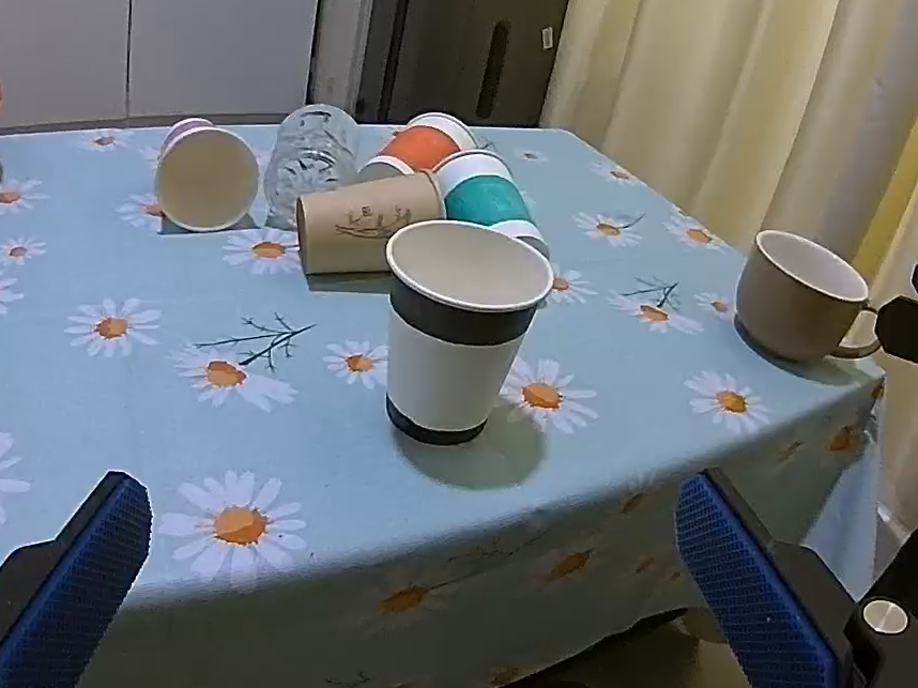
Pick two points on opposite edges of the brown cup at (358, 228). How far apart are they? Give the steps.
Actual size: about 9.2 cm
Opposite edges: (298, 239), (443, 213)
Size in the image = sqrt((443 - 298)^2 + (239 - 213)^2) = 147 px
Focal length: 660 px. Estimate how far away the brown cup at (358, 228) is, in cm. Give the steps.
Depth = focal length * actual size / size in the image = 660 * 9.2 / 147 = 41.3 cm
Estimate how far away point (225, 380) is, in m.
0.333
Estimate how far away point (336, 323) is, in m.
0.393
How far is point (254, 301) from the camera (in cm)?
39.7
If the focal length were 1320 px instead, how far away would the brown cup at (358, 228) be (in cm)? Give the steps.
Depth = focal length * actual size / size in the image = 1320 * 9.2 / 147 = 82.6 cm
